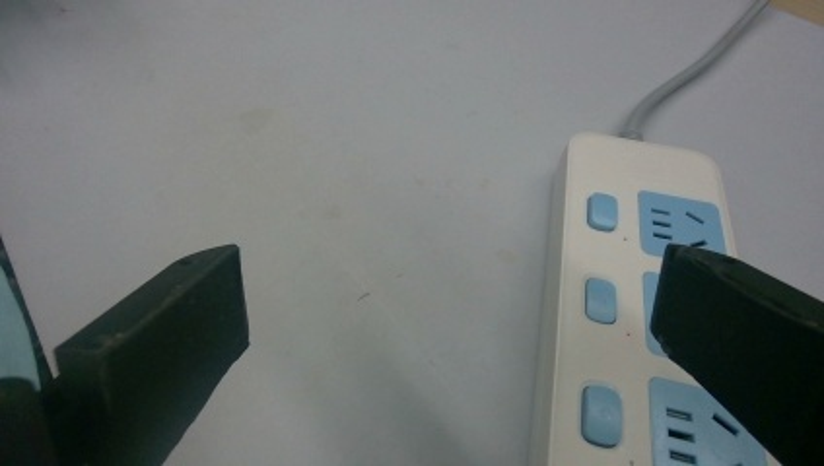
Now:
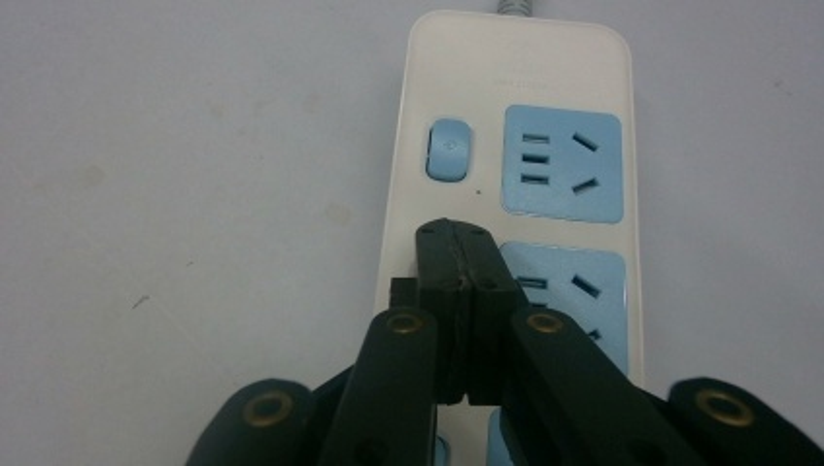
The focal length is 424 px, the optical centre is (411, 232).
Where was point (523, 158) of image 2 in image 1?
[653, 222]
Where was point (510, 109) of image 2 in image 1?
[640, 192]
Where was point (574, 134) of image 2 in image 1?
[686, 212]
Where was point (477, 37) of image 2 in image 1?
[613, 150]
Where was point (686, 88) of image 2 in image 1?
[756, 202]
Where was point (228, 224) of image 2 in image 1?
[427, 253]
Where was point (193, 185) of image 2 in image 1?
[403, 225]
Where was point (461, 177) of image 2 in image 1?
[612, 229]
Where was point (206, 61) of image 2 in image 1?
[413, 150]
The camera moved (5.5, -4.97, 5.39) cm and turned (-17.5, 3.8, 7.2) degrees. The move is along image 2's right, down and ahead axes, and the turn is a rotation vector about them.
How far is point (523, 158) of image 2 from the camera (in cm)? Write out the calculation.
Match in image 1: (653, 222)
Lens distortion: small
With the camera's turn undone = (653, 222) rotated by (17.5, -3.8, -7.2) degrees = (620, 60)
Shift in y = 60 − 158 = -98 px
Pixels from centre = 60 − 232 = -172 px
Depth = (focal length × move down − pixels from centre × move ahead) ÷ shift = (424 × (-4.97) − (-172) × 5.39) ÷ (-98) = (-2107.28 − (-927.08)) ÷ (-98) = -1180.2 ÷ (-98) = 12.0 cm
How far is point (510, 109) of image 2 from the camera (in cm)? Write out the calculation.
Match in image 1: (640, 192)
Lens distortion: small
With the camera's turn undone = (640, 192) rotated by (17.5, -3.8, -7.2) degrees = (608, 28)
Shift in x = 608 − 510 = 98 px
Pixels from centre = 608 − 411 = 197 px
Depth = (focal length × move right − pixels from centre × move ahead) ÷ shift = (424 × 5.5 − 197 × 5.39) ÷ 98 = (2332 − 1061.83) ÷ 98 = 1270.17 ÷ 98 = 13.0 cm
